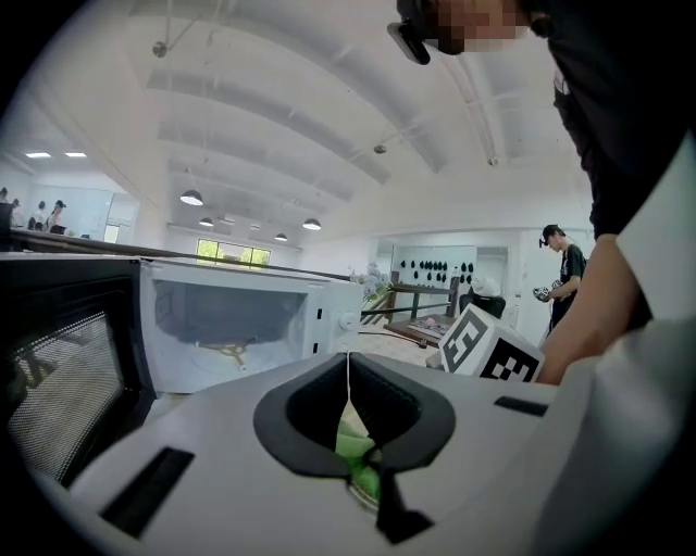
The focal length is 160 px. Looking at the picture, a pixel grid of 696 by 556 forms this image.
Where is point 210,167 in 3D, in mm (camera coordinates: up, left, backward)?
(2666, 3339, -2893)

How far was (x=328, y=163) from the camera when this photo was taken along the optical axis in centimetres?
329.3

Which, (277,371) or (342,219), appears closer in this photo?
(277,371)

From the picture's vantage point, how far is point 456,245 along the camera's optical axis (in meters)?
4.10

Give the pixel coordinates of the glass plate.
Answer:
(226,352)

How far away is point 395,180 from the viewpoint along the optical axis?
12.124 feet

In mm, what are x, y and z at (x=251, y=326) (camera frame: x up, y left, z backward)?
(-149, 283, -440)

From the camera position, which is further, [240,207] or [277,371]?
[240,207]

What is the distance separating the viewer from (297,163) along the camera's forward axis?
3.26m

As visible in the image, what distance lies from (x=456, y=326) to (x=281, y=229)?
641.6cm

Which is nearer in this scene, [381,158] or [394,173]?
[381,158]

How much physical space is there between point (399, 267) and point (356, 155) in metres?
3.63

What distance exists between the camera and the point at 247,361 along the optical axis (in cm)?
33.3

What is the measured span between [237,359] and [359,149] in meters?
3.80

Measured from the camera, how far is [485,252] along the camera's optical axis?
347.1 cm

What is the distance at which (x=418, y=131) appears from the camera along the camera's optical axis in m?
2.04

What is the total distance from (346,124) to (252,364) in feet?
11.36

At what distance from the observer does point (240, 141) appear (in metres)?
2.45
